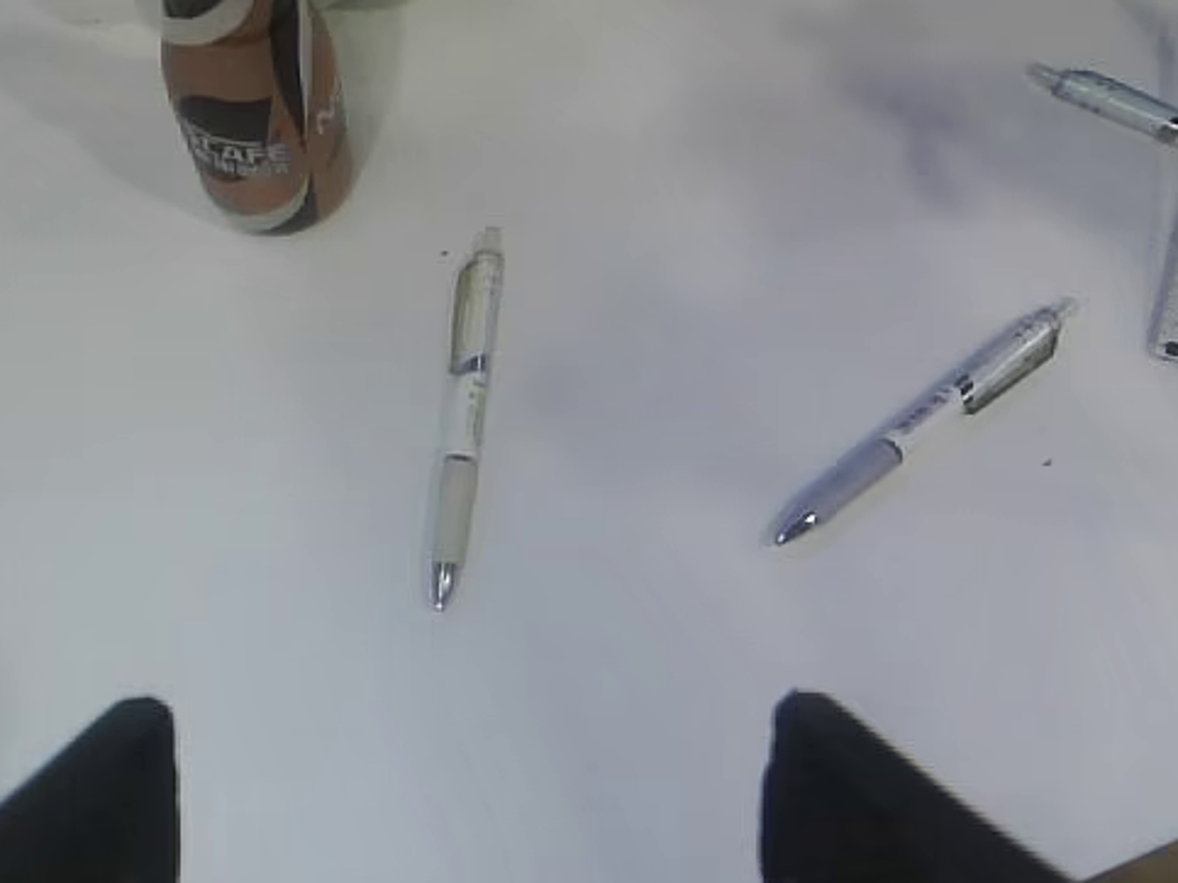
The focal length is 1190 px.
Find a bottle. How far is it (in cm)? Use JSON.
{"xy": [254, 89], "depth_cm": 37.5}
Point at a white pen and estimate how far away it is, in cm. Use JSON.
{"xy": [476, 308], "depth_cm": 44.2}
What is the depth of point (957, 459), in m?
0.432
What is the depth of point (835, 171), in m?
0.468
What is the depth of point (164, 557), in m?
0.421
